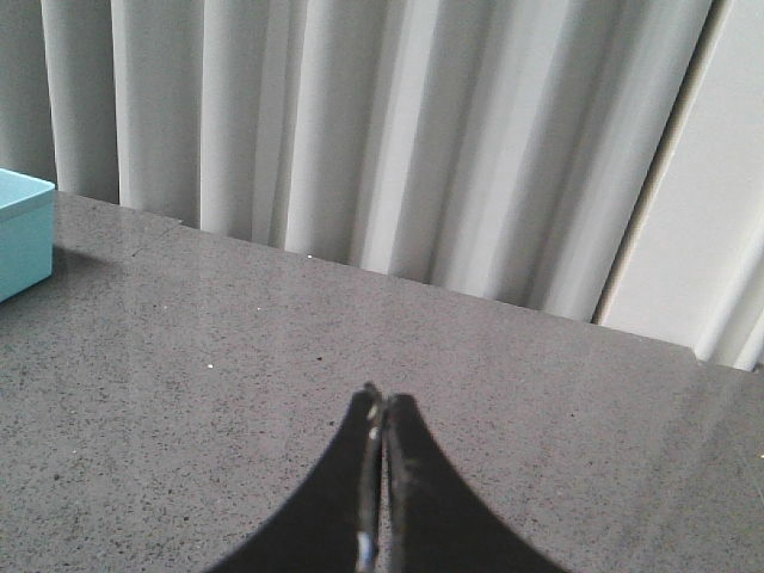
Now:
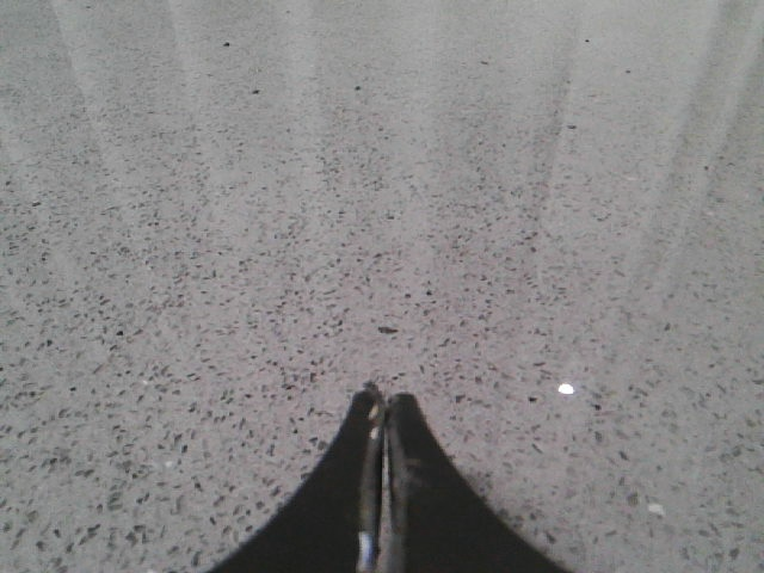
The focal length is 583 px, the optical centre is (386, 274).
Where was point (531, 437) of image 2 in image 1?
out of view
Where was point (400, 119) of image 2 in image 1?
hidden
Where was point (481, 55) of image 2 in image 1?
[493, 413]
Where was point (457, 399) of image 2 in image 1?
out of view
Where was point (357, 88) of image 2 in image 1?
hidden
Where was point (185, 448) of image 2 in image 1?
out of view
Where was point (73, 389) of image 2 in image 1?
out of view
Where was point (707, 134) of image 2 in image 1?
[626, 552]
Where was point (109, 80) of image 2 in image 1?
[238, 387]
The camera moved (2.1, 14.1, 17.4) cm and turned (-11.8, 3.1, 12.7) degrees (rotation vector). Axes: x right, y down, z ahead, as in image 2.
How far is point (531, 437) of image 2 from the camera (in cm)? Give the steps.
In image 1: out of view, so can't triangulate
Depth ≈ 15.7 cm
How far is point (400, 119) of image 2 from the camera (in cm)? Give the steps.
In image 1: hidden, so can't triangulate
Depth ≈ 31.4 cm
